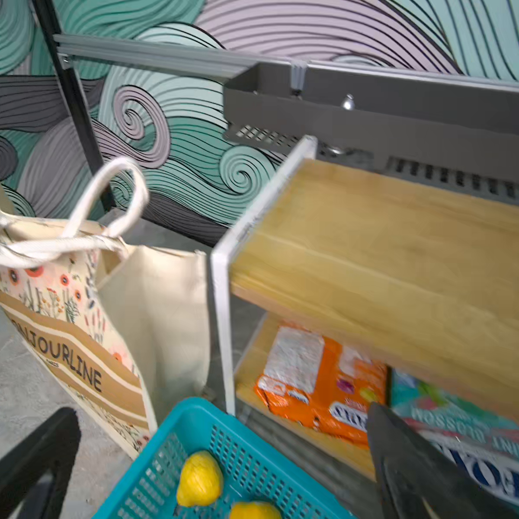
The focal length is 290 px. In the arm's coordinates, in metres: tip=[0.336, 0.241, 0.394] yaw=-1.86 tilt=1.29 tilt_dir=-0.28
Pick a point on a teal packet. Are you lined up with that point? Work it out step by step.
Teal packet: pixel (480, 440)
Spot straight below the gripper: (218, 471)
Gap right in the picture: about 0.236 m
Gap up in the picture: about 0.049 m
Picture right, in the arm's axes = (cos(yaw), sin(yaw)) = (cos(-1.86), sin(-1.86)) = (-0.285, -0.958)
Picture up, in the arm's axes = (-sin(yaw), cos(yaw)) = (0.958, -0.285)
Move = gap right * picture right + gap up * picture up = 0.236 * (-0.285, -0.958) + 0.049 * (0.958, -0.285) = (-0.020, -0.240) m
Goal = tip + move = (0.336, 0.241) + (-0.020, -0.240) = (0.316, 0.001) m
Distance to move = sqrt((-0.020)^2 + (-0.240)^2) = 0.241 m
Lined up (within 0.02 m)? 0.241 >= 0.02, so no
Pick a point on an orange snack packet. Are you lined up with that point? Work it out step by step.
Orange snack packet: pixel (321, 382)
Spot straight below the gripper: (218, 471)
Gap right in the picture: about 0.109 m
Gap up in the picture: about 0.107 m
Picture right, in the arm's axes = (cos(yaw), sin(yaw)) = (cos(-1.86), sin(-1.86)) = (-0.285, -0.958)
Picture up, in the arm's axes = (-sin(yaw), cos(yaw)) = (0.958, -0.285)
Move = gap right * picture right + gap up * picture up = 0.109 * (-0.285, -0.958) + 0.107 * (0.958, -0.285) = (0.071, -0.135) m
Goal = tip + move = (0.336, 0.241) + (0.071, -0.135) = (0.407, 0.106) m
Distance to move = sqrt(0.071^2 + (-0.135)^2) = 0.153 m
Lined up (within 0.02 m)? 0.153 >= 0.02, so no
